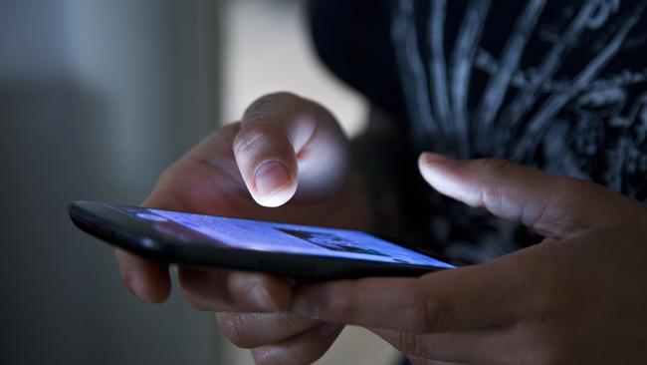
The range from the camera to the smartphone is 267mm.
